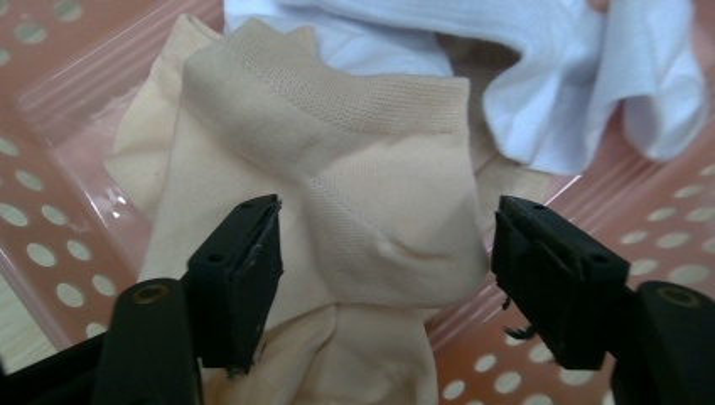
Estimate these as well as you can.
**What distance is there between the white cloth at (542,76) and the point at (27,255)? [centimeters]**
~17.2 centimeters.

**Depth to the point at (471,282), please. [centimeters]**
~9.1 centimeters.

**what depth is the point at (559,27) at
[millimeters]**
~125 millimeters.

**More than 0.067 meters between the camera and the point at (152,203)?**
Yes.

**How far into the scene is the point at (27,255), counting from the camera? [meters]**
~0.107 meters.

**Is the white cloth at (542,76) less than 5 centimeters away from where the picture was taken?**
No.

